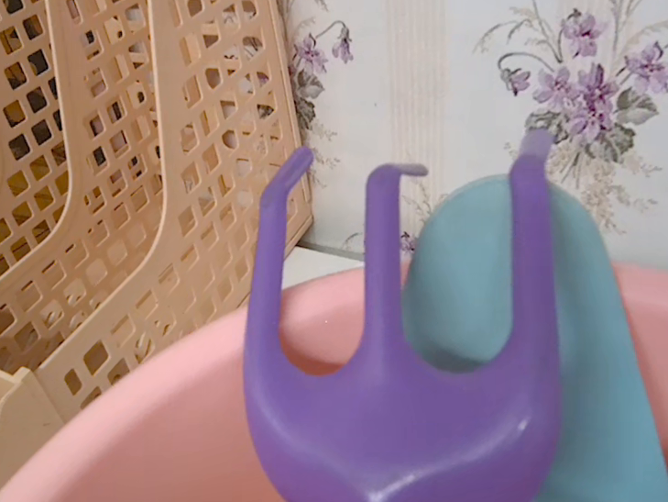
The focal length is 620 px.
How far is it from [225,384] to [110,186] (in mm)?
296

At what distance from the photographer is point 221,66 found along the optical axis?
374 millimetres

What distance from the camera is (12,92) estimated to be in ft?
1.370

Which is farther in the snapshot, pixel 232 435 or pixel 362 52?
pixel 362 52

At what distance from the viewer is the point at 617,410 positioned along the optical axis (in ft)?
0.494

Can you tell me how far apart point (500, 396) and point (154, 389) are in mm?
79

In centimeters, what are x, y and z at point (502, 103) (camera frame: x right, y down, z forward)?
(10.7, -8.8, 40.8)

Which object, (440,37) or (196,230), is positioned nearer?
(196,230)

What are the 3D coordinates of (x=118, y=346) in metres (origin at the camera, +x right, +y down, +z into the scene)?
(-0.119, 0.049, 0.330)

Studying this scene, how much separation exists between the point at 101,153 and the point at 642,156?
342 millimetres

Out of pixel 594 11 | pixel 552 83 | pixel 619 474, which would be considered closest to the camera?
pixel 619 474

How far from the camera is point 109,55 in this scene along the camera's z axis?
0.390 metres

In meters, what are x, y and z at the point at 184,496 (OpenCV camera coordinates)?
(-0.038, 0.057, 0.150)

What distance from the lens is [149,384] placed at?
0.146m

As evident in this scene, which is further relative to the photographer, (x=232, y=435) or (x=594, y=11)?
(x=594, y=11)

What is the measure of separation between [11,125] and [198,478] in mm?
366

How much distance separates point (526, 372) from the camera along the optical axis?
0.410 ft

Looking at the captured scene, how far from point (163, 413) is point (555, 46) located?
324mm

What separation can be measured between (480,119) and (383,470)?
331 millimetres

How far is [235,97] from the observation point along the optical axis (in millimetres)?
389

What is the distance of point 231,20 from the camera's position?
0.383m

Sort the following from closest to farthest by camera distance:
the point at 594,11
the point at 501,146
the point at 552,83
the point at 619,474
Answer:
the point at 619,474 → the point at 594,11 → the point at 552,83 → the point at 501,146

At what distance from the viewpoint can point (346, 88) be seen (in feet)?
1.465
